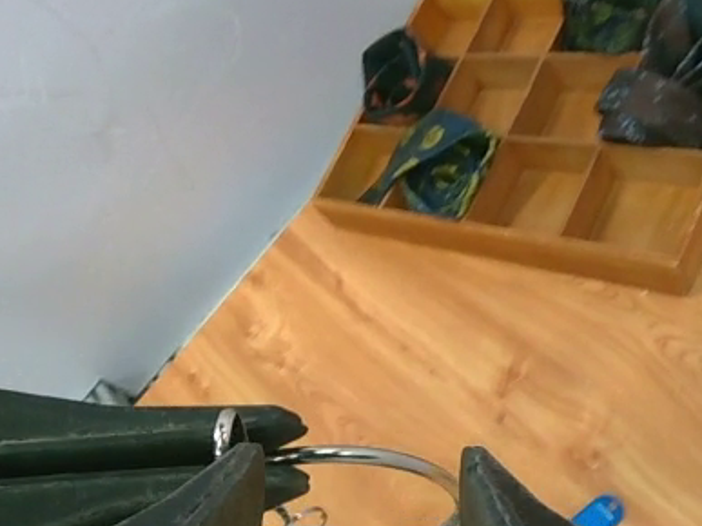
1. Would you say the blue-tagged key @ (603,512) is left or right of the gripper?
Right.
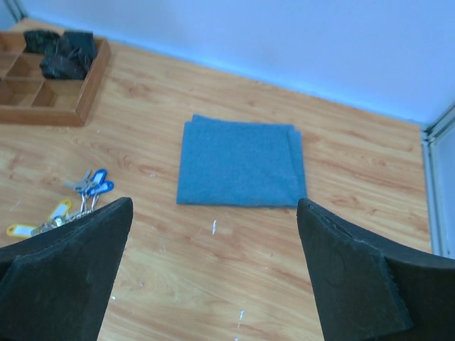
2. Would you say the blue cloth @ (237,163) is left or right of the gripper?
Right.
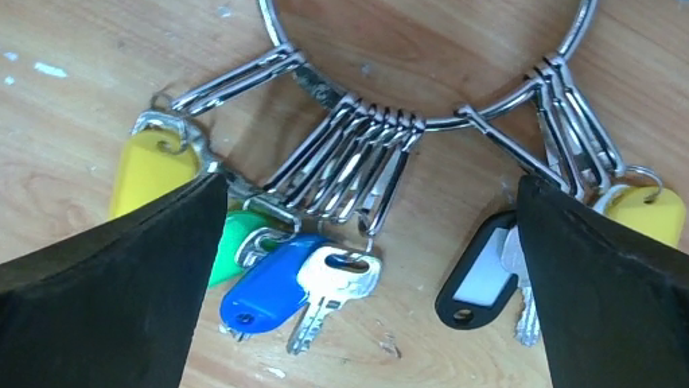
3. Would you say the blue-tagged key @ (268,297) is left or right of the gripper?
Left.
